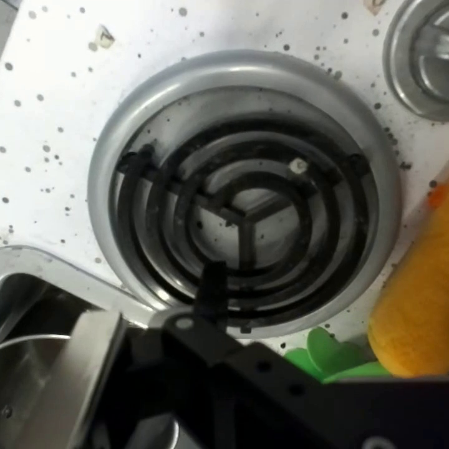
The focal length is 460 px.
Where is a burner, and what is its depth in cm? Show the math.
Location: (245, 172)
Endpoints: (98, 140), (395, 241)
Span in the image = sqrt((395 - 98)^2 + (241 - 140)^2) = 314 px
True span: about 13.4 cm
Depth = focal length * true span / span in the image = 460 * 13.4 / 314 = 19.6 cm
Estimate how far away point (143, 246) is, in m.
0.21
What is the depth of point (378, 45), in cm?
17.5
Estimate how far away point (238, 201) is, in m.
0.20
